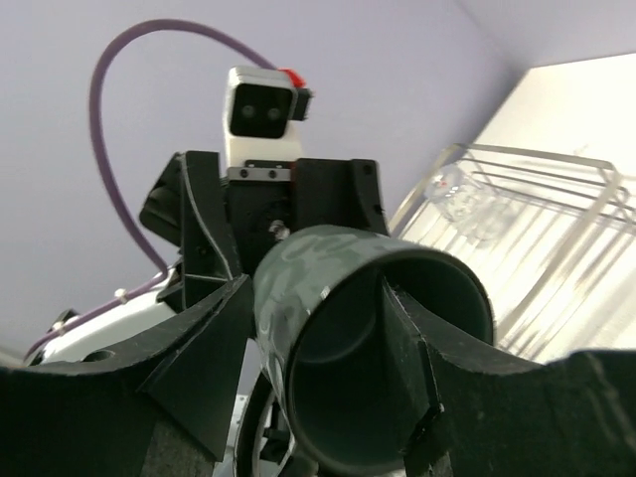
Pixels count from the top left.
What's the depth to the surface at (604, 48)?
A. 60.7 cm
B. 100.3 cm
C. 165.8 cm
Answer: A.
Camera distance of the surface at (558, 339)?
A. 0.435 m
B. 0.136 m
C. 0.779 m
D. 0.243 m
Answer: A.
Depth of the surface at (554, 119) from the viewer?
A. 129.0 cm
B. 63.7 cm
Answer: B.
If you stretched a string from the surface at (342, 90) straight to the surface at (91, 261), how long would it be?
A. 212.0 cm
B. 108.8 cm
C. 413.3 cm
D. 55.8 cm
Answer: D.
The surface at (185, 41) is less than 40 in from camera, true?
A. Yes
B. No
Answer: A.
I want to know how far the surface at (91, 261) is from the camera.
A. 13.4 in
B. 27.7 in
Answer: B.
